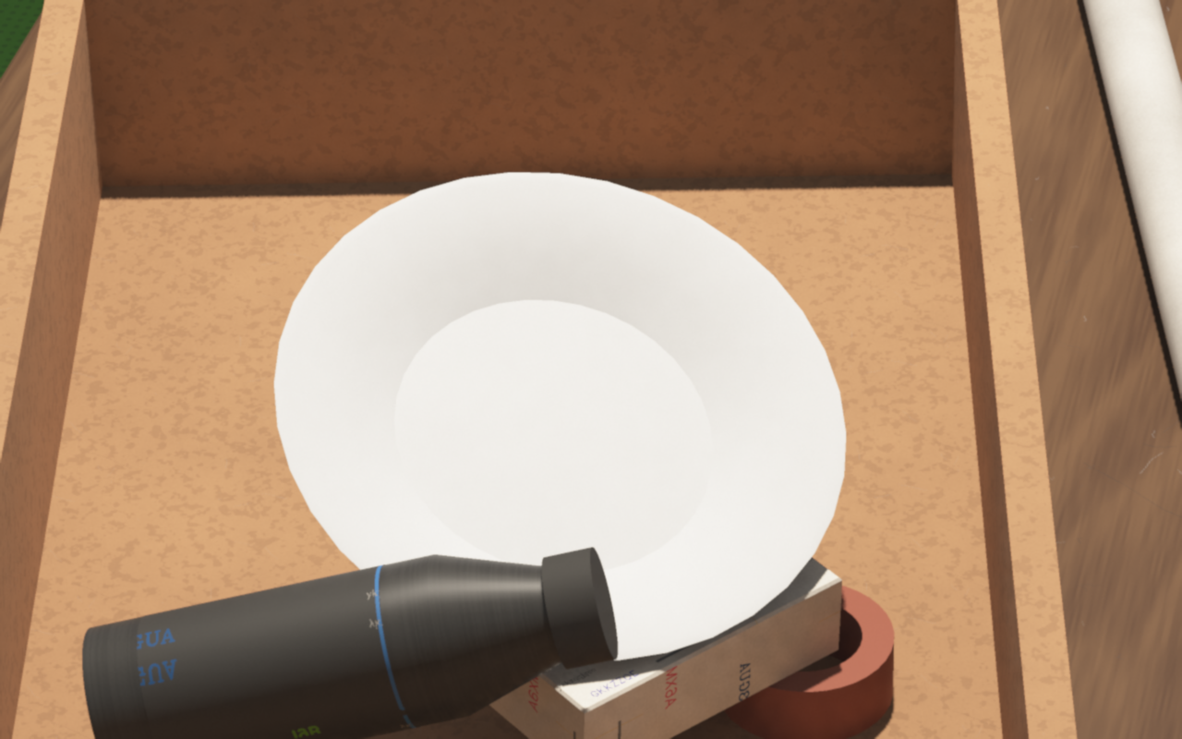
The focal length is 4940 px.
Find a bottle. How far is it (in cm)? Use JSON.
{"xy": [349, 650], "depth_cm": 127.3}
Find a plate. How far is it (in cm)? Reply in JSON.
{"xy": [564, 398], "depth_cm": 137.7}
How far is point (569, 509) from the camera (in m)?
1.356
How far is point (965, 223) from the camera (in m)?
1.521
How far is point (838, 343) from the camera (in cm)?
152.3
